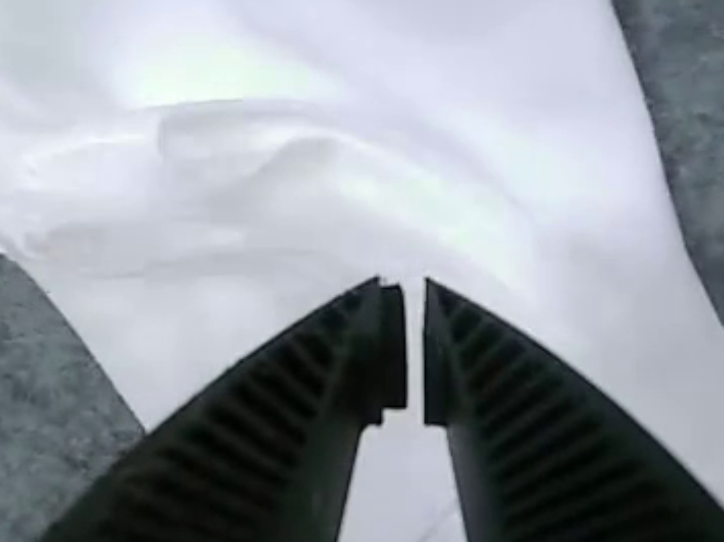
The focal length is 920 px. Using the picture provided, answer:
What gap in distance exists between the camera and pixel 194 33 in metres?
0.172

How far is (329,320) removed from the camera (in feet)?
0.413

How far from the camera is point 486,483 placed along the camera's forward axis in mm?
98

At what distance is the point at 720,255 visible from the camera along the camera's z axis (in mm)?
189

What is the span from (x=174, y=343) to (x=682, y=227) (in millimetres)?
112

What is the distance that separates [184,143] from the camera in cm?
18.1

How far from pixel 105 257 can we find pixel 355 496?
84 mm

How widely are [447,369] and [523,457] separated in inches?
0.86

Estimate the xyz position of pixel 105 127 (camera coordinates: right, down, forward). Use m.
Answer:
(-0.049, -0.028, 0.182)

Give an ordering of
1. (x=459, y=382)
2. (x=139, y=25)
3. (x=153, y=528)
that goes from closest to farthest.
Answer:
(x=153, y=528) < (x=459, y=382) < (x=139, y=25)

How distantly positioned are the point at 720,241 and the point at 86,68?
130 mm

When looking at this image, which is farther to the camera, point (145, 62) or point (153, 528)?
point (145, 62)

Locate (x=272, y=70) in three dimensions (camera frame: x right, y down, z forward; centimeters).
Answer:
(-1.7, -3.8, 17.5)

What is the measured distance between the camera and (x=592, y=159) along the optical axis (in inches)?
7.05

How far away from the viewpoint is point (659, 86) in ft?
0.557

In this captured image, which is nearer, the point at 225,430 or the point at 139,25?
the point at 225,430

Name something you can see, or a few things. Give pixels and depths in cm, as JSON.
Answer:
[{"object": "white shirt", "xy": [225, 13], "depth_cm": 16.9}]

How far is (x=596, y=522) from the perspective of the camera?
0.090 meters
